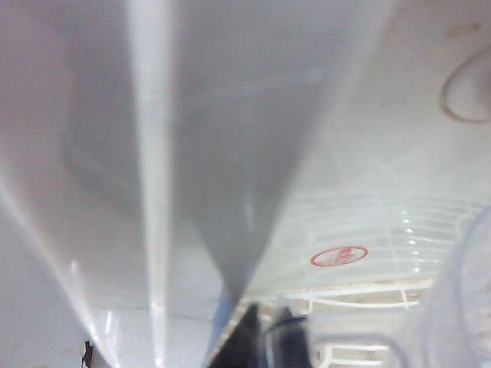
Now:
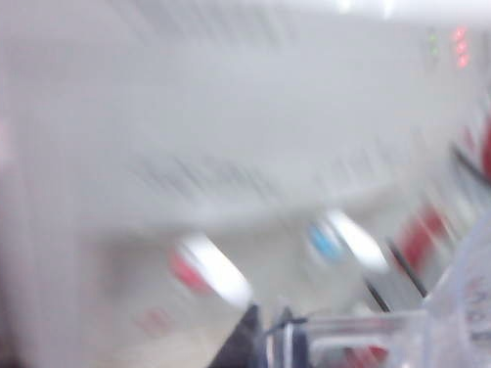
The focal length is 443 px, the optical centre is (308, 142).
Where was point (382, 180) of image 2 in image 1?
out of view
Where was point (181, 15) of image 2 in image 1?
out of view
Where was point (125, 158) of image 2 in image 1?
out of view
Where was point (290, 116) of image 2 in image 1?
out of view
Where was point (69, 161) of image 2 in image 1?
out of view
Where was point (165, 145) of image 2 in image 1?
out of view
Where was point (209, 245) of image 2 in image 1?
out of view
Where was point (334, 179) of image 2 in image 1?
out of view
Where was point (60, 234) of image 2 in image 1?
out of view
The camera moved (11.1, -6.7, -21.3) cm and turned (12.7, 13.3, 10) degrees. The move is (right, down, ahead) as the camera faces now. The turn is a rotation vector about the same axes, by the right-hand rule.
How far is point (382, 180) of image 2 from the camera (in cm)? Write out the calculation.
Match in image 1: out of view, so can't triangulate
Estimated depth ~ 31.4 cm
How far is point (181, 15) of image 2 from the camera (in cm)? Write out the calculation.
Match in image 1: out of view, so can't triangulate
Estimated depth ~ 17.6 cm
